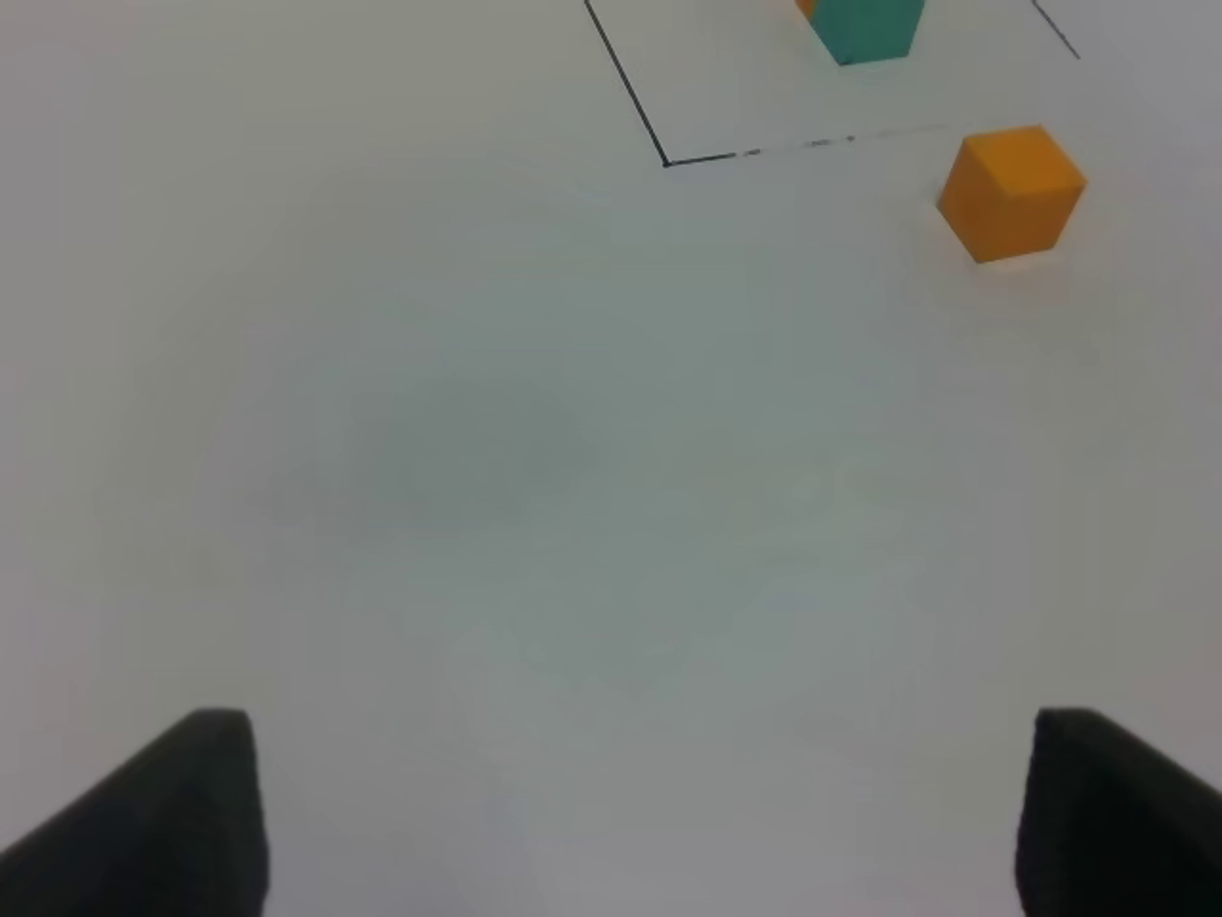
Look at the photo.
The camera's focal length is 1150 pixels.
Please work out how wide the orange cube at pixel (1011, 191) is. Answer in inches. 2.5
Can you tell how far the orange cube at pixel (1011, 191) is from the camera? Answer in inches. 18.6
